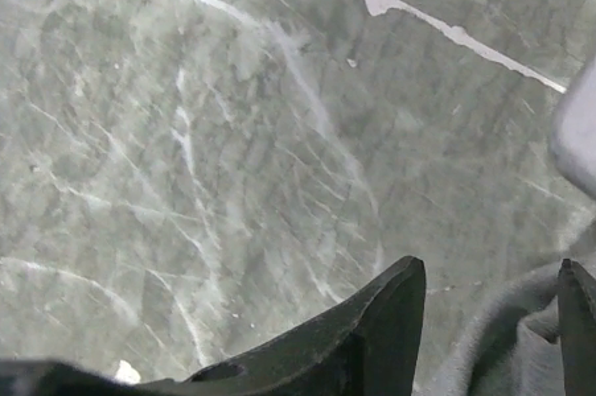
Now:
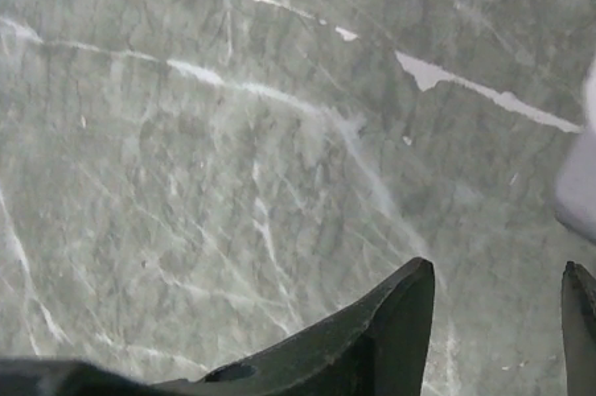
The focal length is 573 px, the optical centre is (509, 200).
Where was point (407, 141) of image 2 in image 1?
[352, 64]
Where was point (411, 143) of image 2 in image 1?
[356, 65]
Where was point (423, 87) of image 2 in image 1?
[373, 12]
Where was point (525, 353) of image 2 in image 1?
[451, 277]
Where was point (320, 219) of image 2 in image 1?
[249, 134]
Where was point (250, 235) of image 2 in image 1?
[167, 145]
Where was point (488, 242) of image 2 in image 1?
[424, 168]
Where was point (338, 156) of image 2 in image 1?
[277, 71]
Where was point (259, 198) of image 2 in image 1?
[182, 107]
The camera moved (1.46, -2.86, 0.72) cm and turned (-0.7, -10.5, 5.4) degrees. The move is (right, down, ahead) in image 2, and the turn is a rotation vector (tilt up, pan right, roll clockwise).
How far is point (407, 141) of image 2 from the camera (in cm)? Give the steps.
Match in image 1: (352, 64)
Lens distortion: small
Corrected for the turn = (352, 64) rotated by (0.7, 10.5, -5.4) degrees = (448, 71)
Shift in y = 71 - 141 = -70 px
Pixels from centre = 71 - 200 = -129 px
Depth = (focal length × move down - pixels from centre × move ahead) / shift = (573 × (-2.86) - (-129) × 0.72) / (-70) = (-1638.78 - (-92.88)) / (-70) = -1545.9 / (-70) = 22.1 cm
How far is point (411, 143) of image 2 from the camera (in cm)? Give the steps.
Match in image 1: (356, 65)
Lens distortion: small
Corrected for the turn = (356, 65) rotated by (0.7, 10.5, -5.4) degrees = (452, 72)
Shift in y = 72 - 143 = -71 px
Pixels from centre = 72 - 200 = -128 px
Depth = (focal length × move down - pixels from centre × move ahead) / shift = (573 × (-2.86) - (-128) × 0.72) / (-71) = (-1638.78 - (-92.16)) / (-71) = -1546.62 / (-71) = 21.8 cm
